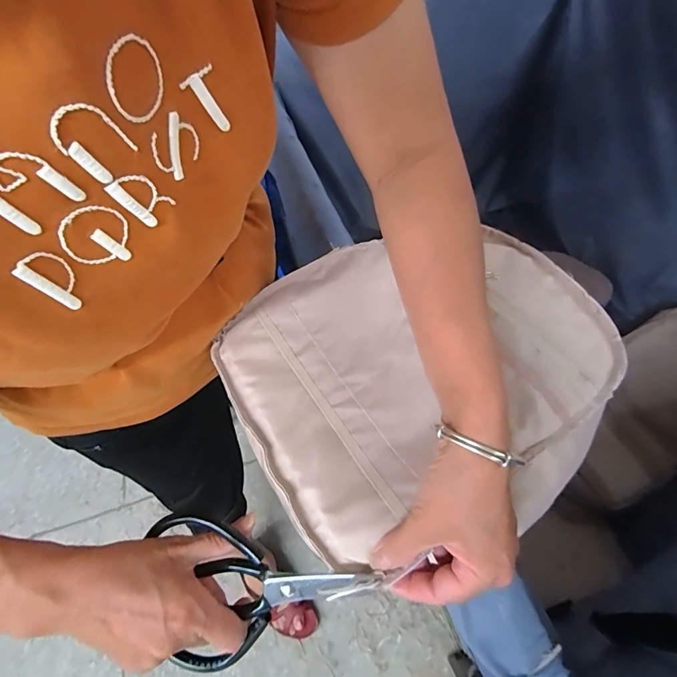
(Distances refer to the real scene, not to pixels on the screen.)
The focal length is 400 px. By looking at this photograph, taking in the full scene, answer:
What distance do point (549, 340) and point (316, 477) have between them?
0.815 feet

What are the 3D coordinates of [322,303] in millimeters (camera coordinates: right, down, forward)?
(-17, -36, 412)

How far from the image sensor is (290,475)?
1.091 ft

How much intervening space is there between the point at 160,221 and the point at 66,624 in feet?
0.86

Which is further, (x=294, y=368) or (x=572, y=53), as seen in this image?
(x=572, y=53)

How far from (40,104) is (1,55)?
1.7cm

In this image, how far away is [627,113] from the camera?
910 mm

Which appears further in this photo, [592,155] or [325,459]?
[592,155]

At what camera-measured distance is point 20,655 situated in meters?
0.97

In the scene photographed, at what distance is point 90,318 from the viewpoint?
217 mm

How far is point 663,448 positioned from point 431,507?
3.249 feet

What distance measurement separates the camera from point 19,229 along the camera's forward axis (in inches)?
6.99

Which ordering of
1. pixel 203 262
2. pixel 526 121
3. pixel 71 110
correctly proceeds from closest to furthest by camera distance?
pixel 71 110, pixel 203 262, pixel 526 121

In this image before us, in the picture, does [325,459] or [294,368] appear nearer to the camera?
[325,459]

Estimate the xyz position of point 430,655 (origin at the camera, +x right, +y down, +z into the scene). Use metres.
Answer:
(0.199, 0.687, 0.864)

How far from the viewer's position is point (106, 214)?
199mm

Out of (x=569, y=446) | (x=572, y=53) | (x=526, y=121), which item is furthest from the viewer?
(x=526, y=121)

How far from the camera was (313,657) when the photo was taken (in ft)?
2.94

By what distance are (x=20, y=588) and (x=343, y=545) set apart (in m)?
0.21

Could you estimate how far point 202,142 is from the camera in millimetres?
219

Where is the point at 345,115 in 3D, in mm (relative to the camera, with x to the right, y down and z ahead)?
(5, -153, 274)

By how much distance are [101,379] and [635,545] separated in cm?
100.7

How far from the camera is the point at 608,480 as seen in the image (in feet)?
2.80
